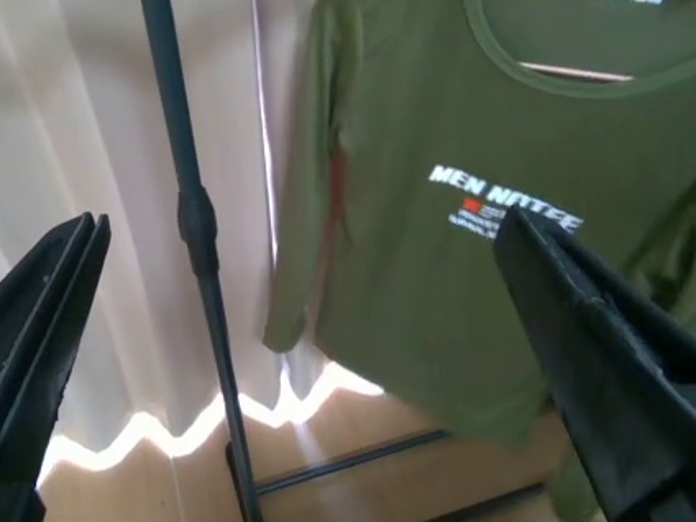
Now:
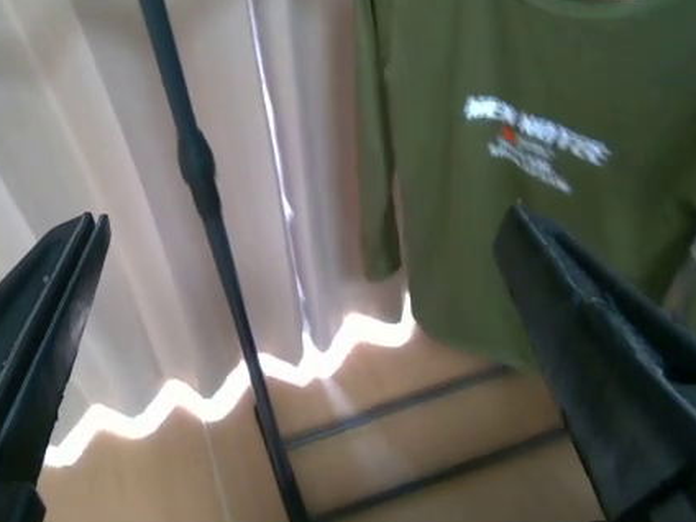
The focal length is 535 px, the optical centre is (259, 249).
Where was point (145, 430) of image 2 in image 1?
[108, 463]
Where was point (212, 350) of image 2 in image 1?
[185, 385]
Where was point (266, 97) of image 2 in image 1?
[265, 143]
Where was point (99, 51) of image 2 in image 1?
[94, 85]
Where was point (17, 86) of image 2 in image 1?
[3, 114]
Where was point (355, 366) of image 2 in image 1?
[330, 412]
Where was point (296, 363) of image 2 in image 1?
[271, 406]
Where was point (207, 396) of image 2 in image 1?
[176, 434]
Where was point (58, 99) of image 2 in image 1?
[46, 130]
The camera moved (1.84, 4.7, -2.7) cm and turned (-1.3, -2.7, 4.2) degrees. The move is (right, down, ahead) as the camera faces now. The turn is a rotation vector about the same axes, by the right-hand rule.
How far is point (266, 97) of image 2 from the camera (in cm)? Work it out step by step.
In image 1: (265, 143)
Lens distortion: small
Corrected for the turn = (265, 143) rotated by (1.3, 2.7, -4.2) degrees = (282, 129)
Parallax in y = 129 - 97 = 32 px
Pixels from centre = 129 - 249 = -120 px
Depth = (focal length · move down - pixels from centre · move ahead) / parallax = (535 · 4.7 - (-120) · (-2.7)) / 32 = (2514.5 - 324) / 32 = 2190.5 / 32 = 68.5 cm
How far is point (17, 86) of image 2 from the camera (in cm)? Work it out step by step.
In image 1: (3, 114)
Lens distortion: small
Corrected for the turn = (3, 114) rotated by (1.3, 2.7, -4.2) degrees = (23, 122)
Parallax in y = 122 - 86 = 36 px
Pixels from centre = 122 - 249 = -127 px
Depth = (focal length · move down - pixels from centre · move ahead) / parallax = (535 · 4.7 - (-127) · (-2.7)) / 36 = (2514.5 - 342.9) / 36 = 2171.6 / 36 = 60.3 cm
